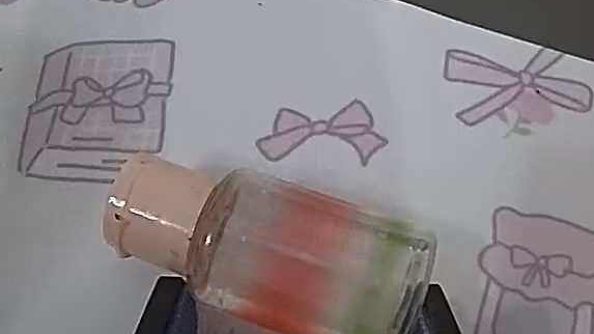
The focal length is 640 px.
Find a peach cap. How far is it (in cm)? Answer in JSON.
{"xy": [151, 207], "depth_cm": 11.0}
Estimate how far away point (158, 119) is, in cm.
14.8
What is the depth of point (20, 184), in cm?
14.0
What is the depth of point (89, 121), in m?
0.148
